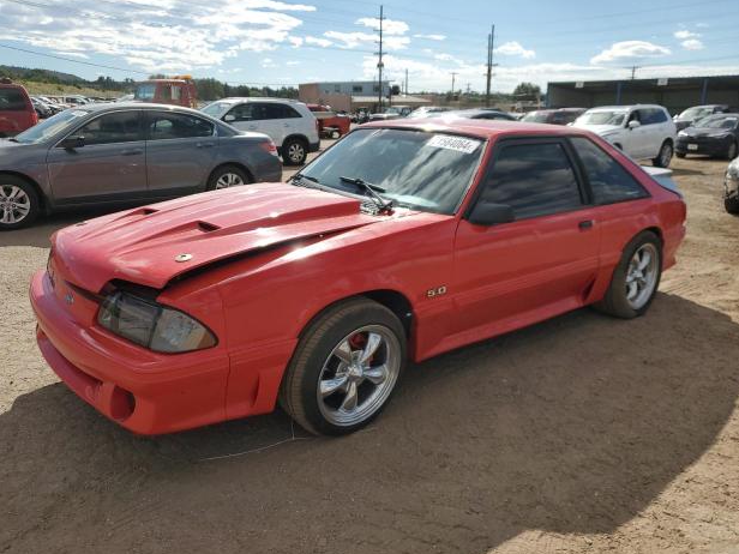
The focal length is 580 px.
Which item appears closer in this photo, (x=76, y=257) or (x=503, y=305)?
(x=76, y=257)

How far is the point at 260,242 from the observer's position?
103 inches

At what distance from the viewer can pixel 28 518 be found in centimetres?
229

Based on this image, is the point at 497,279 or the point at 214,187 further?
the point at 214,187

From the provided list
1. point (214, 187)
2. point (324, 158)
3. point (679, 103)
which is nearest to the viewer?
point (324, 158)

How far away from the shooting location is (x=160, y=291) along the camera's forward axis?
238cm

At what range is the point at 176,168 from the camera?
25.3 feet

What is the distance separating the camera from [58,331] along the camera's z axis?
8.63 ft

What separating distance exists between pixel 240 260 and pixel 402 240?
0.84 meters

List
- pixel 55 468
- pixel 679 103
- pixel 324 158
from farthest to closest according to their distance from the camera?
pixel 679 103 > pixel 324 158 > pixel 55 468

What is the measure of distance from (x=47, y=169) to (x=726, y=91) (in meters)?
56.5

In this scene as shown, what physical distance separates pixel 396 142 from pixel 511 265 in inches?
42.8

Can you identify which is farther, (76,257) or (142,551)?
(76,257)

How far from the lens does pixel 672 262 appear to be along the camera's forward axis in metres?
4.89

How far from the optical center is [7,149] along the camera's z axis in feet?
22.3

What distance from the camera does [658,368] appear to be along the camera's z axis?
12.5 ft

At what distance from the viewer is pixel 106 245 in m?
2.75

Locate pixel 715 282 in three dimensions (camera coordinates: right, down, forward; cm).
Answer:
(336, 5, 567)

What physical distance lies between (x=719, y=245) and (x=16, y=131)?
13064 millimetres

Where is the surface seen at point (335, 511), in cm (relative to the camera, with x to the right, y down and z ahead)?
(-14, 97, 239)

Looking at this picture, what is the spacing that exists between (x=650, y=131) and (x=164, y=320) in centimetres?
1533

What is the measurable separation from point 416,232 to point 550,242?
111cm

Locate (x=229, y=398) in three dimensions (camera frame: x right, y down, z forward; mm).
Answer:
(-604, 526, 2498)
